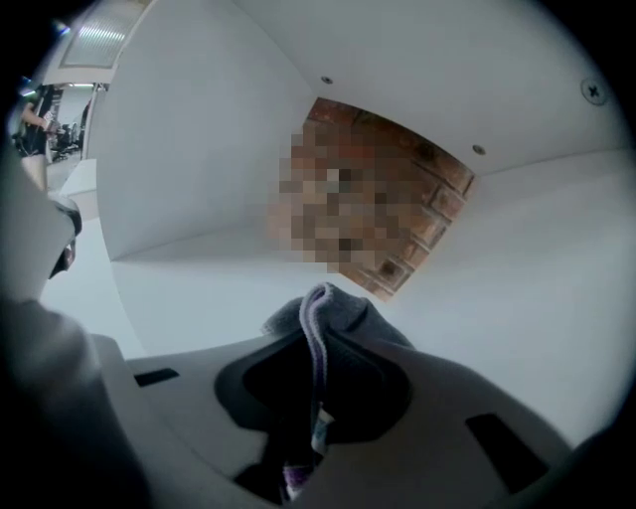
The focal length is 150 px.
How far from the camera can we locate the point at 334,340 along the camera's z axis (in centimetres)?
9.3

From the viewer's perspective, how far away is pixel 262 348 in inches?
2.83

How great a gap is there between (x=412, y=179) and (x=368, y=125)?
0.130 m

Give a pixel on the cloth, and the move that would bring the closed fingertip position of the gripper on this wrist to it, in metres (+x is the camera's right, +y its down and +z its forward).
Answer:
(330, 311), offset (0.015, -0.010, 0.001)

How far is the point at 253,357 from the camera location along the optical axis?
0.204ft

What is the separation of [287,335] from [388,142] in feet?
1.057

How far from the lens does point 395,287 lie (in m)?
0.299

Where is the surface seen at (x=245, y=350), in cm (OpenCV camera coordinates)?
(-3.9, 5.1, 6.7)

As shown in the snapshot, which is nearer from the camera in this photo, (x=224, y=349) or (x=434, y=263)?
(x=224, y=349)

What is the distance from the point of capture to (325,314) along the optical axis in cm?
10.6

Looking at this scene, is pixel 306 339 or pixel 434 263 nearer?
pixel 306 339

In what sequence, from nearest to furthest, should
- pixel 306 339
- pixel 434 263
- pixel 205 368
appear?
pixel 205 368 < pixel 306 339 < pixel 434 263

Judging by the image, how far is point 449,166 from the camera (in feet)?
0.639

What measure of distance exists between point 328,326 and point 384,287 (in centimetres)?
24.4

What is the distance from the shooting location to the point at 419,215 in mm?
243

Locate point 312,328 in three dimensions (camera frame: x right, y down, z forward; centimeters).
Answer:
(-0.5, 5.3, 10.0)

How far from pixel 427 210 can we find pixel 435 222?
0.027 m

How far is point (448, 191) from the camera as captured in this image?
209 mm
